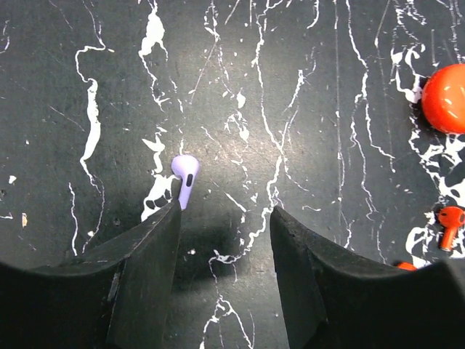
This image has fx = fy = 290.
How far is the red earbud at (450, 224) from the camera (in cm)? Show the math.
Actual size ≈ 3.3 cm
Endpoints: (450, 206), (450, 250)
Size in pixels = 250 - 206 = 44 px
Depth = focal length × actual size / size in pixels = 290 × 3.3 / 44 = 21.8 cm
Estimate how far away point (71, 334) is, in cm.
5.6
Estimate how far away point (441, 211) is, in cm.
20.8
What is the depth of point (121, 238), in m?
0.10
